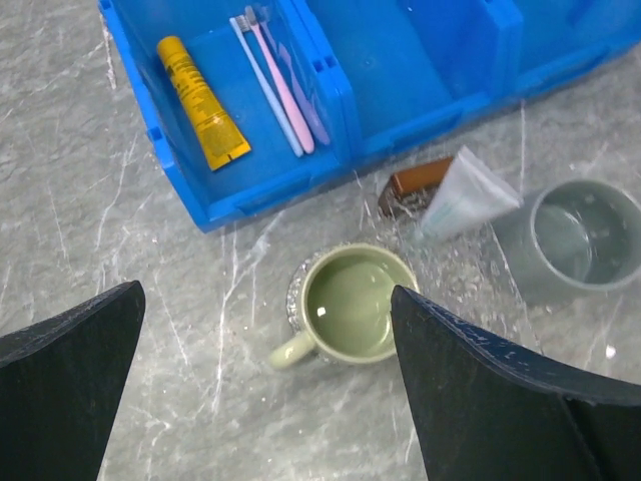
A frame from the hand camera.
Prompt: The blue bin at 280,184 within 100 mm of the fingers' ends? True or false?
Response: false

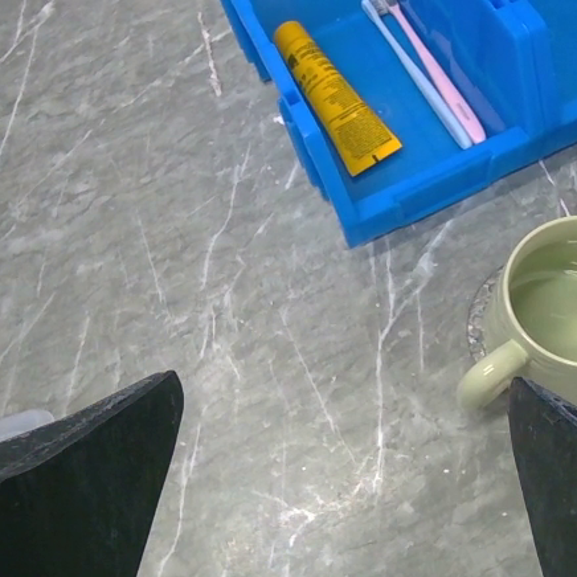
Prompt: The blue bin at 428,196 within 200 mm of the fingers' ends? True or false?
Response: false

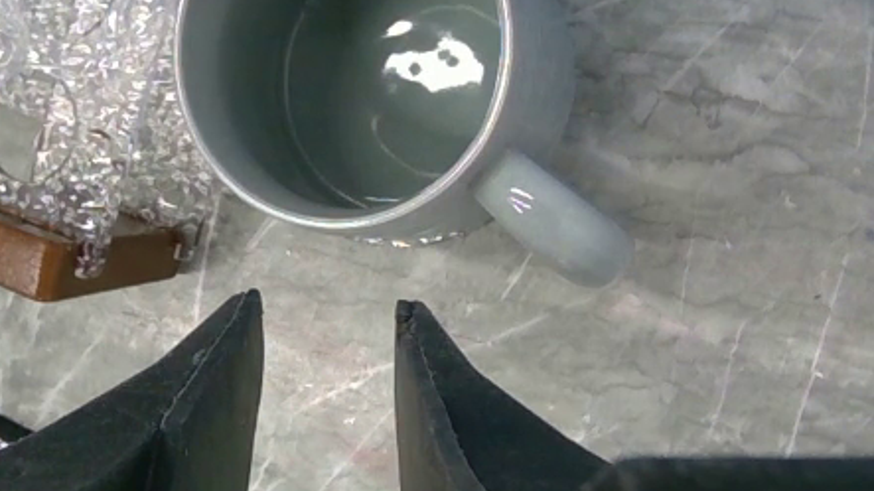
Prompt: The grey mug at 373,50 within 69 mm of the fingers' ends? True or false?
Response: false

